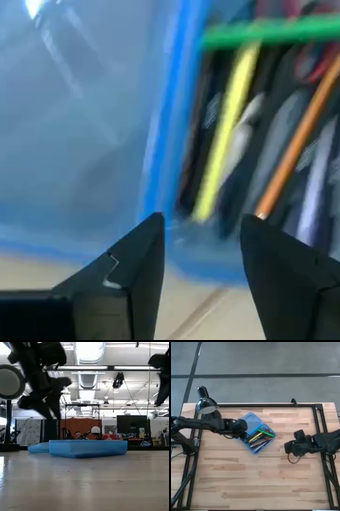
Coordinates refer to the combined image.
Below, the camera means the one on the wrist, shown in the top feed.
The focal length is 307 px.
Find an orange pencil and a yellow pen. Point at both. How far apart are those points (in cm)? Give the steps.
Orange pencil: at (300, 137), depth: about 23.3 cm
Yellow pen: at (225, 123), depth: about 21.7 cm
Offset in the image plane: about 6.1 cm
Depth offset = 23.3 - 21.7 = 1.6 cm
Straight-line distance = sqrt(offset in the image plane^2 + depth offset^2) = sqrt(6.1^2 + 1.6^2) = 6.3 cm
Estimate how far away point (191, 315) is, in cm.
21.0
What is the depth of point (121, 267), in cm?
6.6
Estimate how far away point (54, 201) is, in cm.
19.7
